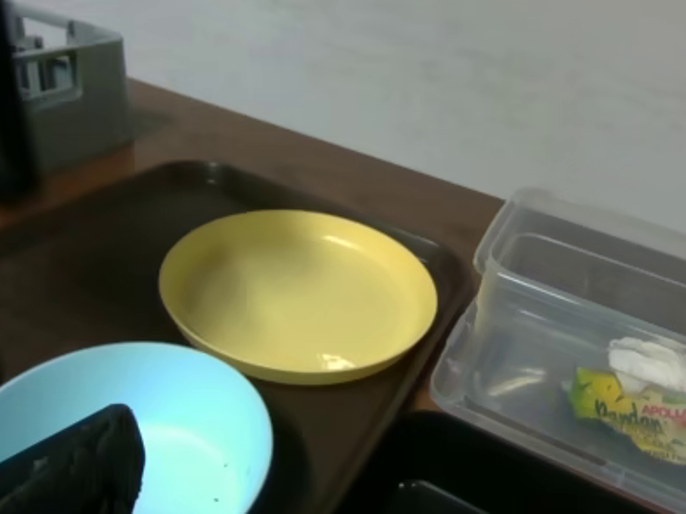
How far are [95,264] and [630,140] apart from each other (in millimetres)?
473

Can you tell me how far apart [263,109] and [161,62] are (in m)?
0.151

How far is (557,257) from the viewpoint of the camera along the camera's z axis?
0.352 meters

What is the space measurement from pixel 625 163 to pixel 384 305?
30.3cm

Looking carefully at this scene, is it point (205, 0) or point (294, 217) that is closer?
point (294, 217)

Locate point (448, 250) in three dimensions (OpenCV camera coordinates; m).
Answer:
(0.090, -0.005, 0.471)

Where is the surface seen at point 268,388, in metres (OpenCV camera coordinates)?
(-0.041, 0.075, 0.330)

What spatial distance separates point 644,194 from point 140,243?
18.04 inches

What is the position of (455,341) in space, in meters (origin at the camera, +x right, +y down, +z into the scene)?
(0.074, 0.055, 0.364)

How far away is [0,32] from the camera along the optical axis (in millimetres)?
202

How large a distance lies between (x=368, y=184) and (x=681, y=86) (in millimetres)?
311

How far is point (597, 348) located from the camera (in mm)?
335

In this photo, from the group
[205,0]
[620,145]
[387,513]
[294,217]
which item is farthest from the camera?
[205,0]

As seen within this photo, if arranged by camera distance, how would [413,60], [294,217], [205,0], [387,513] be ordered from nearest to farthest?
1. [387,513]
2. [294,217]
3. [413,60]
4. [205,0]

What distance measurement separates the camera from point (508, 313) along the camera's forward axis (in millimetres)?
293

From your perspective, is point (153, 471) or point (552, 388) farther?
point (552, 388)

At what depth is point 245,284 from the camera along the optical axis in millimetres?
409

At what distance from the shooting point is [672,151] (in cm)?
50.3

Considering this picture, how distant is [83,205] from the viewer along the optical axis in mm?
469

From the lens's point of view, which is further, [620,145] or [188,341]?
[620,145]

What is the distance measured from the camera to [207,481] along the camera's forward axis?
0.271m

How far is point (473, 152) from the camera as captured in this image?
0.594 metres

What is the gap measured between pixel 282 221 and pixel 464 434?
23.0cm
